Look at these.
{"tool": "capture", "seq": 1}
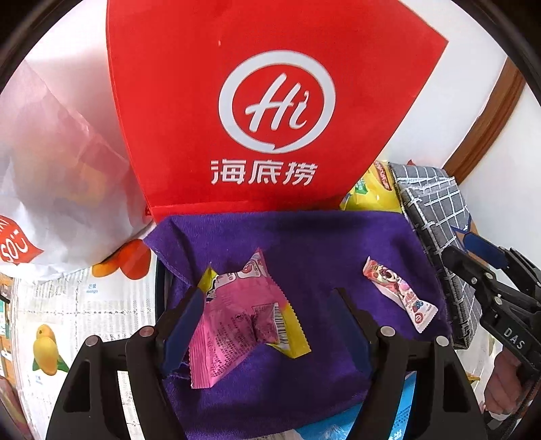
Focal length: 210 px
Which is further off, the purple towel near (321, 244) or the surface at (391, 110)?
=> the purple towel near (321, 244)
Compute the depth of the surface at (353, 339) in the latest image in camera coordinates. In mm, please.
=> approx. 78 millimetres
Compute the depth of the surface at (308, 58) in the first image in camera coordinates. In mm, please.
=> approx. 92 millimetres
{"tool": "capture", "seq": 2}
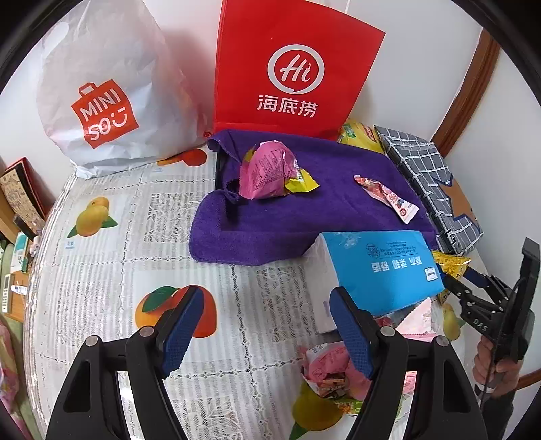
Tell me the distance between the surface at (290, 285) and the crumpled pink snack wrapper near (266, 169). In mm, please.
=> approx. 128 millimetres
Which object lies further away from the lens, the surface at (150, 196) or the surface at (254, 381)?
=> the surface at (150, 196)
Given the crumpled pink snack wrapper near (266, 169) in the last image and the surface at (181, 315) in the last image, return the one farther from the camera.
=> the crumpled pink snack wrapper near (266, 169) in the last image
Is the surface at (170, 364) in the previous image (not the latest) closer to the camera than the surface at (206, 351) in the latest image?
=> yes
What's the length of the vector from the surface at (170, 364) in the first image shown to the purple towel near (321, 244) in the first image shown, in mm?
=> approx. 215 millimetres
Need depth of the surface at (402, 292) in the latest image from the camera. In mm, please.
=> approx. 160 millimetres
